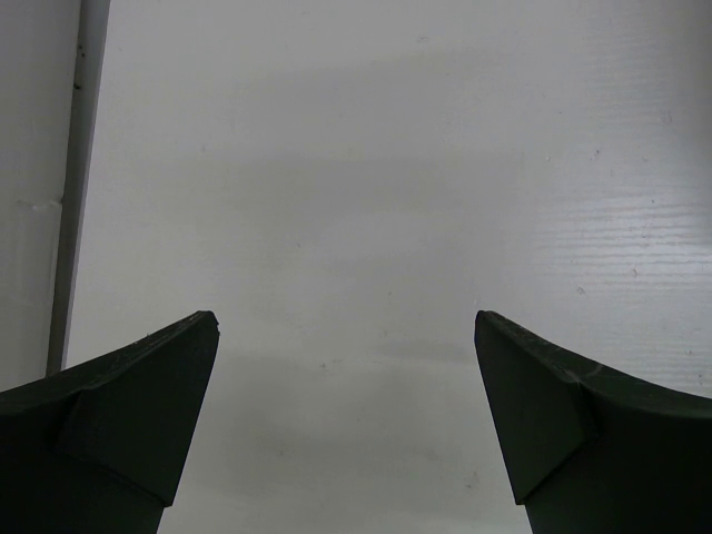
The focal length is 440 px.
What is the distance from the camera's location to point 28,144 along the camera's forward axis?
0.376 metres

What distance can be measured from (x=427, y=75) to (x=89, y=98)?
0.374 metres

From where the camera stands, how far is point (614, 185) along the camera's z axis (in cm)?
20.7

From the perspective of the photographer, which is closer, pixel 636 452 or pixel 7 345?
pixel 636 452

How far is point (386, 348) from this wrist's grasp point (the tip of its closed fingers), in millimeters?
90

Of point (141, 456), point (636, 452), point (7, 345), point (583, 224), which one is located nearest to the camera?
point (636, 452)

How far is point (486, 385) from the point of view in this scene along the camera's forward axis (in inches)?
5.49

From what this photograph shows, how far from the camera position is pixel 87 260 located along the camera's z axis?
0.312m

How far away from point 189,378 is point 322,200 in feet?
0.490

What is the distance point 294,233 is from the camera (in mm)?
260

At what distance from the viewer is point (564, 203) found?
21.3cm

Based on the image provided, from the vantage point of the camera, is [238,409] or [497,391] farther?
[238,409]

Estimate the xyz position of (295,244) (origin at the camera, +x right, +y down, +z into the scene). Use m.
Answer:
(-0.038, -0.017, 0.259)

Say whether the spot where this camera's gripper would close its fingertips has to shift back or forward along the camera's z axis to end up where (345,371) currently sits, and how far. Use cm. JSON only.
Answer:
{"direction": "forward", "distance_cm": 9.0}

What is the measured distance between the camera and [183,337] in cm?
12.5

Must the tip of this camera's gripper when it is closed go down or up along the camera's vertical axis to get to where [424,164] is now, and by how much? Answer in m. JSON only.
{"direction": "up", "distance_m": 0.076}

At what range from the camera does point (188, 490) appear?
0.264 metres

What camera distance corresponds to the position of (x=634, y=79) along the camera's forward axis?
20.9cm

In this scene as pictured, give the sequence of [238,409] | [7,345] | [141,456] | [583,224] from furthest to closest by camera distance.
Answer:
[7,345], [238,409], [583,224], [141,456]

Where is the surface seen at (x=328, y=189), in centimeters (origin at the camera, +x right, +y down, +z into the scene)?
(-1.8, -4.9, 25.5)

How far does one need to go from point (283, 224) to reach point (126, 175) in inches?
5.34

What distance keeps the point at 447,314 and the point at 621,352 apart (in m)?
0.081

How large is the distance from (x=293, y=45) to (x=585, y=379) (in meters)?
0.266

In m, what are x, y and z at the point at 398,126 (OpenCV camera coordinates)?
(0.022, -0.083, 0.246)

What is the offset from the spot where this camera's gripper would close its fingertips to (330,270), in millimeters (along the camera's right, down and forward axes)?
(-10, -18, 100)

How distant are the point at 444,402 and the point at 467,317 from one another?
45 mm

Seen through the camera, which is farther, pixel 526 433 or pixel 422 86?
pixel 422 86
